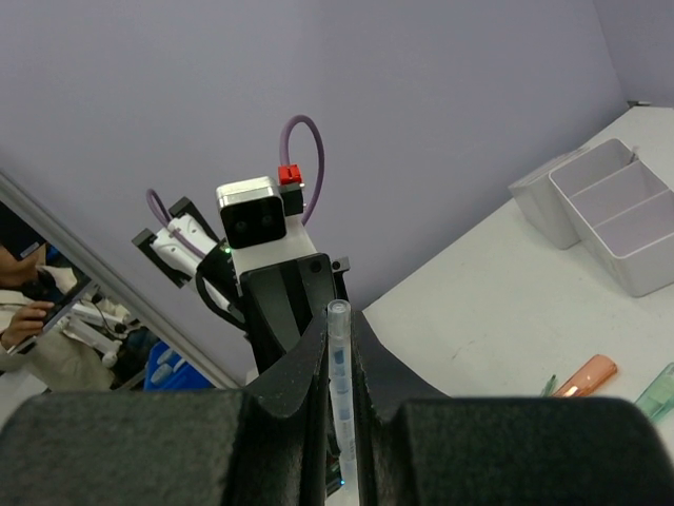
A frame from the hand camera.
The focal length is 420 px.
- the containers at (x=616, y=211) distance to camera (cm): 54.3
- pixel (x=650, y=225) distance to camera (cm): 48.3
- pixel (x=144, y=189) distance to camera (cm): 73.1
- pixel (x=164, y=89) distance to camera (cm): 68.0
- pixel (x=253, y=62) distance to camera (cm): 69.3
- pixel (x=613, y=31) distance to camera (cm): 77.5
